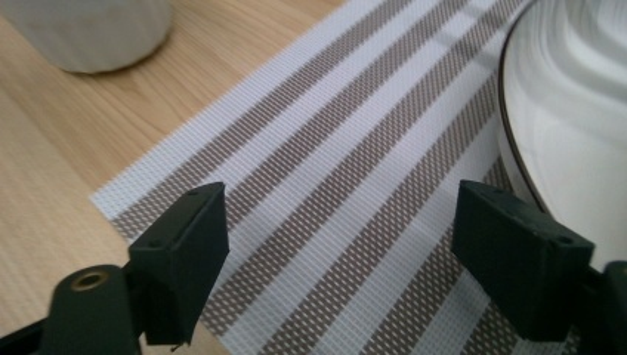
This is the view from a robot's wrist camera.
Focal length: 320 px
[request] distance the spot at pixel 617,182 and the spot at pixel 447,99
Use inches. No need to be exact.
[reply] My estimate is 3 inches.
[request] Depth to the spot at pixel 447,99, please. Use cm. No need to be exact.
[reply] Roughly 14 centimetres from the viewpoint.
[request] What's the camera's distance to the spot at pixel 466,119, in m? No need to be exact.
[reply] The depth is 0.14 metres.
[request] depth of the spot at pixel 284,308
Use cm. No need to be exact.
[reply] Roughly 10 centimetres from the viewpoint.
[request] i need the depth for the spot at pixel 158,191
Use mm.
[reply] That's 119 millimetres.
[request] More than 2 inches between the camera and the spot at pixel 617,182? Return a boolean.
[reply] True
